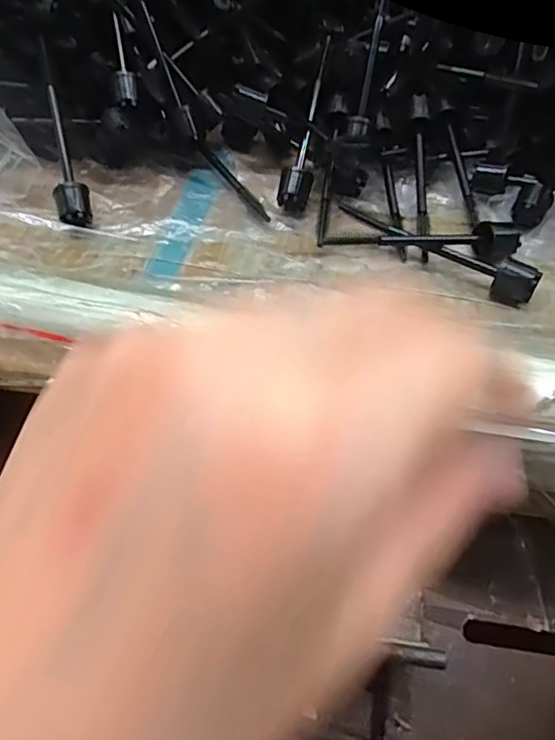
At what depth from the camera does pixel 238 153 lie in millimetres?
299

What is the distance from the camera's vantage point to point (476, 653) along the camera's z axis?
23.3 cm

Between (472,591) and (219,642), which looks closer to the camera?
(219,642)

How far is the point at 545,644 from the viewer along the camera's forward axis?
0.769 ft

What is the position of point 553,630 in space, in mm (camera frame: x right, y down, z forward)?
(111, 105, 234)

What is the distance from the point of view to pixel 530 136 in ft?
0.95

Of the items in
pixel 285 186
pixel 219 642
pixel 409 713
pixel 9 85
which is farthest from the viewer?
pixel 9 85

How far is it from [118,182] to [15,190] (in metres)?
0.05

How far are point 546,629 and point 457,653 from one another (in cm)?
3.8

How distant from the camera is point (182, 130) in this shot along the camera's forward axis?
27.3 cm

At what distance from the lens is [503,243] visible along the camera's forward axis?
0.24 meters

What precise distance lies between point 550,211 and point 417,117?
0.246 feet

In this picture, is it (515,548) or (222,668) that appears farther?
(515,548)

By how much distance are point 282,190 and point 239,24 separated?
0.318 feet

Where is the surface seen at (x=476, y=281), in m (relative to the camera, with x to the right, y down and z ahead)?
(0.083, -0.037, 0.244)

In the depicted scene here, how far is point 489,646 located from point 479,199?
0.19 meters

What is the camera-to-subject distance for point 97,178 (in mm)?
282

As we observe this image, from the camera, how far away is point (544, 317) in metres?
0.23

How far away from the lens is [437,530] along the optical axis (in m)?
0.11

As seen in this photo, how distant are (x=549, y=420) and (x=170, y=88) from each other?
22.4 cm

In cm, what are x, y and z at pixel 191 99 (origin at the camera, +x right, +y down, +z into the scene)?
(-4.1, -13.0, 27.9)

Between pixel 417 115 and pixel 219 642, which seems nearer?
pixel 219 642

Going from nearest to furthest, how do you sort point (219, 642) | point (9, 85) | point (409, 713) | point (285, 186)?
1. point (219, 642)
2. point (409, 713)
3. point (285, 186)
4. point (9, 85)
